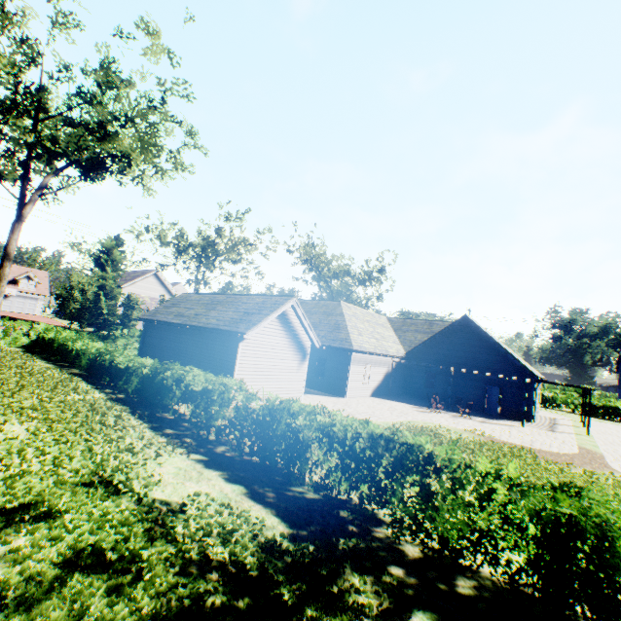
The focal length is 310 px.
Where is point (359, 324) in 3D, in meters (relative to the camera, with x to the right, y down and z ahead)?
(4.36, 1.29, 27.66)

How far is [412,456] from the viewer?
5689 mm

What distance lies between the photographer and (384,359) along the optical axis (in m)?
26.3

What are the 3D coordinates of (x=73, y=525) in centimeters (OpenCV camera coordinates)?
(-323, 293, 424)

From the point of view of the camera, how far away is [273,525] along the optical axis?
220 inches

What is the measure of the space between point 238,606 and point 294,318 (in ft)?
45.8

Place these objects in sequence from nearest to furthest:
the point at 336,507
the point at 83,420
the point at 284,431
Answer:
the point at 336,507 → the point at 284,431 → the point at 83,420

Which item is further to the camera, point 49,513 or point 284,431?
point 284,431

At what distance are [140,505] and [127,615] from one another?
7.14 ft

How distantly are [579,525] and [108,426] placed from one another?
9977 mm

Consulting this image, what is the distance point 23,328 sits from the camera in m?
22.9

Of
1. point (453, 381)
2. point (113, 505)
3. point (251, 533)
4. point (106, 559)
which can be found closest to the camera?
point (106, 559)

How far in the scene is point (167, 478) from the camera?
254 inches

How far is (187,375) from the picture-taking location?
10.9 m

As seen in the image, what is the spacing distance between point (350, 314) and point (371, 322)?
360cm

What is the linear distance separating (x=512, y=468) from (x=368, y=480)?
8.44 ft

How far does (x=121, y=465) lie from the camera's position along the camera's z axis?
642 cm

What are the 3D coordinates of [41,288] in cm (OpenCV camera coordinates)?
(-4616, -369, 5340)

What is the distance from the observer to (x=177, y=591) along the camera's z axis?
11.3 ft

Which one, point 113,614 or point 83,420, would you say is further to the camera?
point 83,420

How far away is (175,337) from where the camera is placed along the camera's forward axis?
59.3 feet

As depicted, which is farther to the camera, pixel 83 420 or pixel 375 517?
pixel 83 420

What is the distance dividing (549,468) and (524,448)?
2961 mm
